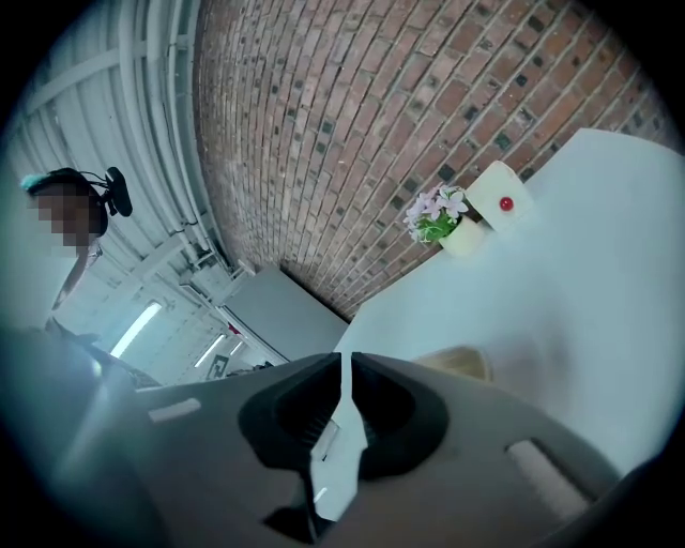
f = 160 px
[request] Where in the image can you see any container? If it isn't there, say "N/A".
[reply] [460, 362]
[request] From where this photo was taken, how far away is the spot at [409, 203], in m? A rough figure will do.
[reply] 0.48 m
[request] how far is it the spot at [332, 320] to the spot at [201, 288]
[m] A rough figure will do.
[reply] 2.07 m
